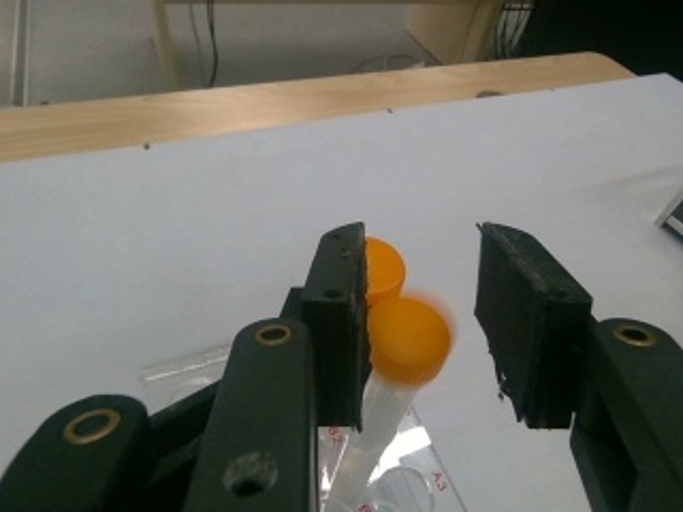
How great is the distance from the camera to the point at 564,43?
1.278 metres

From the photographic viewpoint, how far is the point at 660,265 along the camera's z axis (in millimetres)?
308

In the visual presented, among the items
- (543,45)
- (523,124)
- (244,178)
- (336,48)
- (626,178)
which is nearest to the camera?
(244,178)

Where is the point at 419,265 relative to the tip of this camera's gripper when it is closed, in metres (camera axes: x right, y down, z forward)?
(0.030, 0.000, 0.174)

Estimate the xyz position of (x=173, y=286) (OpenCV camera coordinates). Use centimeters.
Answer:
(-9.0, 1.7, 25.6)

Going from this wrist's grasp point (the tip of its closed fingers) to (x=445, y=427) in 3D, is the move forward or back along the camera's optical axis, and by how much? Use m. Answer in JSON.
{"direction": "forward", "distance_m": 0.105}

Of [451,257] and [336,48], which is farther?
[336,48]

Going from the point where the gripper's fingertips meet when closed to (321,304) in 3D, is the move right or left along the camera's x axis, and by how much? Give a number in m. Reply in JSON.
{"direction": "left", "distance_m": 0.022}

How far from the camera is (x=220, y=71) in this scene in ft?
5.715

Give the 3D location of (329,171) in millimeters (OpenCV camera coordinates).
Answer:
(-8, -61, 338)

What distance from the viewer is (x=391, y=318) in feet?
0.311

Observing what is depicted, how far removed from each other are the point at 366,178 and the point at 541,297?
27.2cm

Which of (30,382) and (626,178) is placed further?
(626,178)

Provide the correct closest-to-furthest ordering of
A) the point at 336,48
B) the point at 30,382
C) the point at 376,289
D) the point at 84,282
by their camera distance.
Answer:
the point at 376,289
the point at 30,382
the point at 84,282
the point at 336,48

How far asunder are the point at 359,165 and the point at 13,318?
228 millimetres

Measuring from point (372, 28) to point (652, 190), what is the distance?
6.835 feet

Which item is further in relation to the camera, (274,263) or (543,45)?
(543,45)

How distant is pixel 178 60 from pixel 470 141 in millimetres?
1505

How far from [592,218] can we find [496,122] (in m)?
0.130

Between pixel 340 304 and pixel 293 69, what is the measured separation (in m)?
1.901

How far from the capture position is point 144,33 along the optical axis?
6.313 feet

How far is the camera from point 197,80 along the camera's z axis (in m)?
1.579

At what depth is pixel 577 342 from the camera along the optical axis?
0.074 meters

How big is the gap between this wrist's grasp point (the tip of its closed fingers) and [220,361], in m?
0.148

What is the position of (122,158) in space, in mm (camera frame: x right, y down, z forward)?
(-148, -66, 323)

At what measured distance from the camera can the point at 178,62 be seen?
1603mm

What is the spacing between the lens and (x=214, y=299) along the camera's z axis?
253 millimetres
